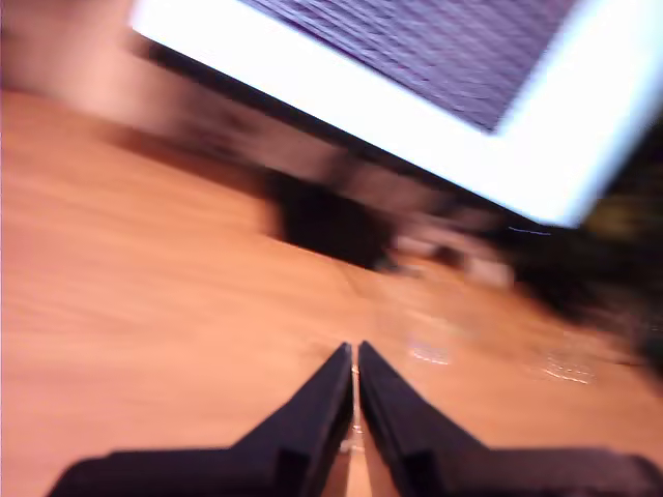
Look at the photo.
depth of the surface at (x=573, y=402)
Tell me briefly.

The depth of the surface at (x=573, y=402) is 49 centimetres.

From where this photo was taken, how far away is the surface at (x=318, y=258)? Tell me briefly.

Along the camera's viewing axis, the surface at (x=318, y=258) is 49 centimetres out.

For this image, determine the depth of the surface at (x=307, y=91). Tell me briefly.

The distance between the lens and the surface at (x=307, y=91) is 48 centimetres.

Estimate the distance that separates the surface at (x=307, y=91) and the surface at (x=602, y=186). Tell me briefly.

The real-world distance between the surface at (x=307, y=91) and the surface at (x=602, y=186) is approximately 42 centimetres.

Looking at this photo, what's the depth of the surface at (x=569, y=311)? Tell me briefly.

From where the picture was taken, the surface at (x=569, y=311) is about 72 centimetres away.

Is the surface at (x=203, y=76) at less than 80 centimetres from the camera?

Yes

